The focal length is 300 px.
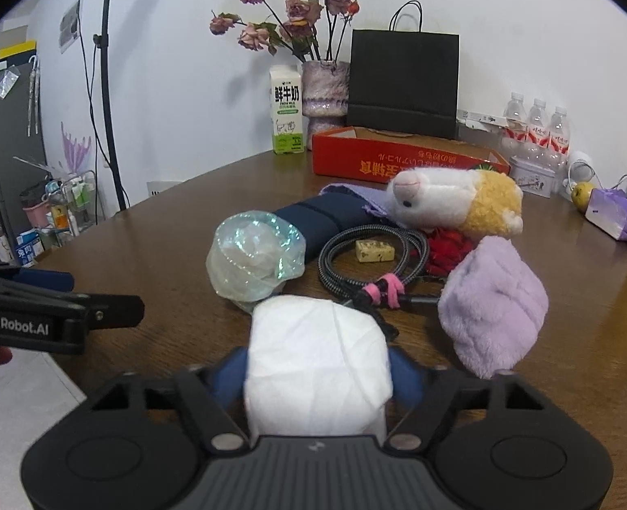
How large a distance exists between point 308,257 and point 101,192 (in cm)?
178.7

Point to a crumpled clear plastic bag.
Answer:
(256, 256)

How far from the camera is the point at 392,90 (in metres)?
0.601

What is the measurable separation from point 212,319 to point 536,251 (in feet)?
1.143

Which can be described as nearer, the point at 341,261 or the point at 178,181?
the point at 341,261

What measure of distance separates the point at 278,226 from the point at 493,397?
0.536 ft

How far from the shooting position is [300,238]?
206 millimetres

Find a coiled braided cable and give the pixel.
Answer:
(327, 262)

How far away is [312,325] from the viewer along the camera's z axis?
0.478 ft

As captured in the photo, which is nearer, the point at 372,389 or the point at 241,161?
the point at 372,389

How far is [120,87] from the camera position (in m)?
1.061

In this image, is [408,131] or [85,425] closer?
[85,425]

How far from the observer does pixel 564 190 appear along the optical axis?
0.553m

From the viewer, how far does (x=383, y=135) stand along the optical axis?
2.123ft

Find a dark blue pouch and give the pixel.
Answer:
(321, 220)

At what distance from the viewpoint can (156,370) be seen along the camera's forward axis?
155mm

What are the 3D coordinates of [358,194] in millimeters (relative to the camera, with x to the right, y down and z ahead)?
(49, -67, 329)

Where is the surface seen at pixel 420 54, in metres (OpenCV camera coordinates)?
(0.231, -0.451, 0.533)

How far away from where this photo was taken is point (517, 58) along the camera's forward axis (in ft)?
1.652

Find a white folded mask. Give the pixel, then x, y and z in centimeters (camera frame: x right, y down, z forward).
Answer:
[317,366], at (0.2, 4.8, 12.5)

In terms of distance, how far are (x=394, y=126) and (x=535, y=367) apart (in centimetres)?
61.3
